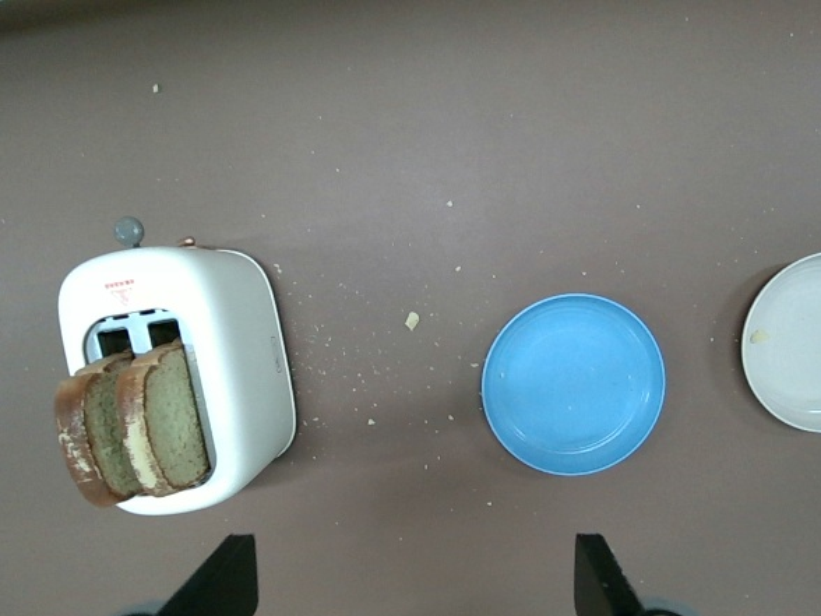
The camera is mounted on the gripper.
> Suppose another picture is butted against this photo's right edge. Is the toaster nearer that shared border than the opposite edge? Answer in JSON.
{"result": "no"}
> Where would you grab the toaster, its right or left side, to pull it in toward the middle of the image? Answer in JSON.
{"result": "right"}
